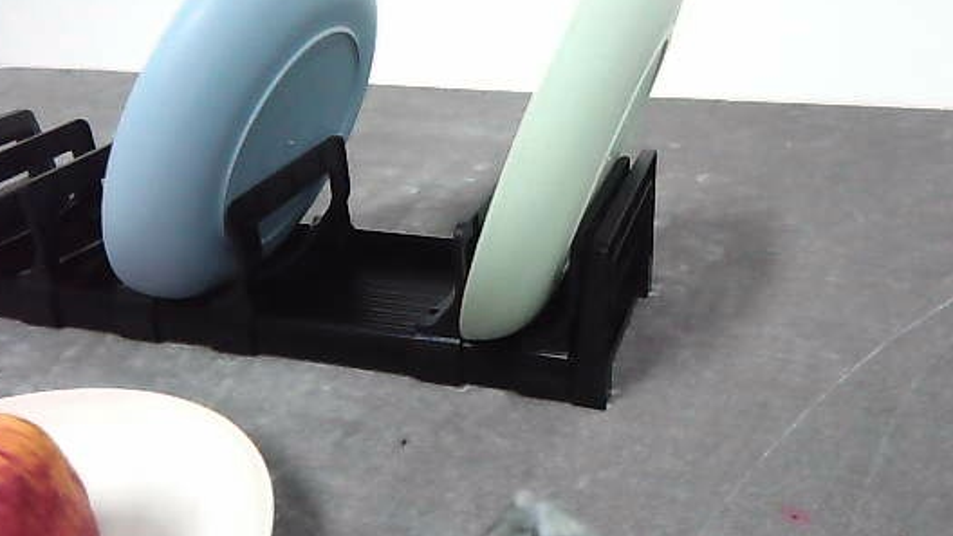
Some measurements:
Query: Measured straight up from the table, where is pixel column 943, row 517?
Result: About 0.0 centimeters
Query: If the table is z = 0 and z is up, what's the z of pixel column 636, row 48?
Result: About 14.9 centimeters
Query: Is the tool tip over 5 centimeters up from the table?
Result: Yes
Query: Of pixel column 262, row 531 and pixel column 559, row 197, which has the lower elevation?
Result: Pixel column 262, row 531
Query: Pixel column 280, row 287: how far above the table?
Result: About 2.1 centimeters
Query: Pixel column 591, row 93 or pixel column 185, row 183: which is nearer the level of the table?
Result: Pixel column 185, row 183
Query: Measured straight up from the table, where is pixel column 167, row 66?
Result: About 14.5 centimeters
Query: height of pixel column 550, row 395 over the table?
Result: About 0.0 centimeters
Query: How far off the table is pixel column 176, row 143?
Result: About 11.7 centimeters
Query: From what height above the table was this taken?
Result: About 21.7 centimeters
